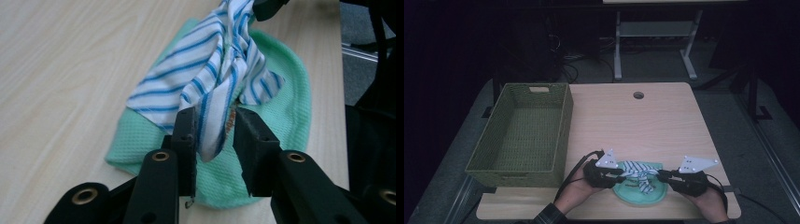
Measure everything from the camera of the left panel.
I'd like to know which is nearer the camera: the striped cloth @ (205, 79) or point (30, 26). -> The striped cloth @ (205, 79)
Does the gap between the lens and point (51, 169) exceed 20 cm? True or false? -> False
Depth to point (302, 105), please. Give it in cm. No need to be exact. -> Approx. 18 cm
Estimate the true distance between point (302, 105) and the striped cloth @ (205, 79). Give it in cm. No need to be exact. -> Approx. 11 cm
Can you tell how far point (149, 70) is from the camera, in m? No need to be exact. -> Approx. 0.20 m
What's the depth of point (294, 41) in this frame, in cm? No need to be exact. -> Approx. 23 cm
